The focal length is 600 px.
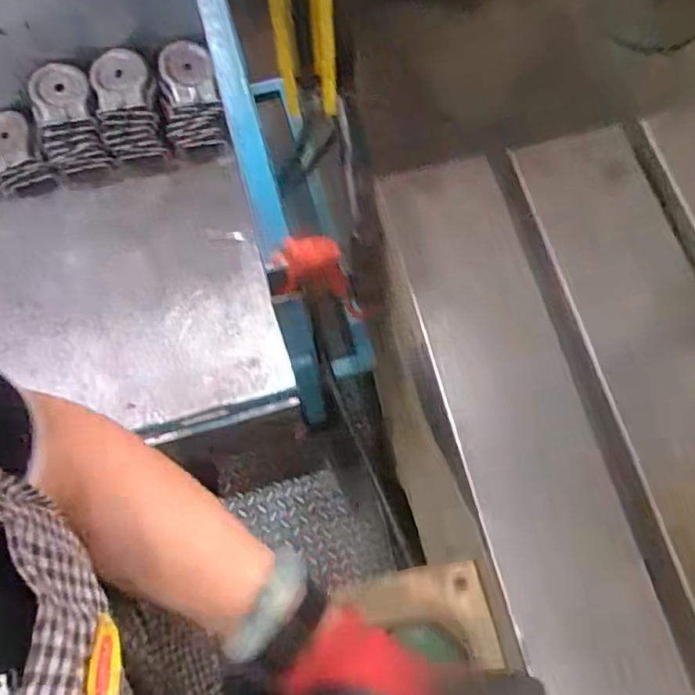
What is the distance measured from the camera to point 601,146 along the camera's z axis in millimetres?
611

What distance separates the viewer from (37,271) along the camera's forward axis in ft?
3.402

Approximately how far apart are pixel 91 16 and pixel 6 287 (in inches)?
18.32

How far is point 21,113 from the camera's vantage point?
1.012 metres

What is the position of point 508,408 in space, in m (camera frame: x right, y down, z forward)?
(0.154, 0.057, 0.582)

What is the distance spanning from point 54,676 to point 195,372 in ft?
2.544

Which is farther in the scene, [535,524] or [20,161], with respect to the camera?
[20,161]

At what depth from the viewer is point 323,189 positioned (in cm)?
117.3

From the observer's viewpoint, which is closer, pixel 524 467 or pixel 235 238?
pixel 524 467

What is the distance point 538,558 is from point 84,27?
37.42 inches

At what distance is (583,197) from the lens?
23.96 inches

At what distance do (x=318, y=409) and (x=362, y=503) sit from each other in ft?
0.745

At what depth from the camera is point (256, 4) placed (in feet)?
3.334

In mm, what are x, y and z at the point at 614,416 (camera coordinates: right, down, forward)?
(240, 61, 547)

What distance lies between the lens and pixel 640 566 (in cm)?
52.6

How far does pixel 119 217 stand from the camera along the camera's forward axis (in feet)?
3.512

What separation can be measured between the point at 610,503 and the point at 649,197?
0.297 meters

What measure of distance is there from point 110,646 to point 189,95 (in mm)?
946

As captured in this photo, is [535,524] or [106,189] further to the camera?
[106,189]

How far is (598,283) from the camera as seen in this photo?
581mm

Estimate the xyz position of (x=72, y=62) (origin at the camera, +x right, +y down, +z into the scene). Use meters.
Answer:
(-0.447, -0.463, 0.948)
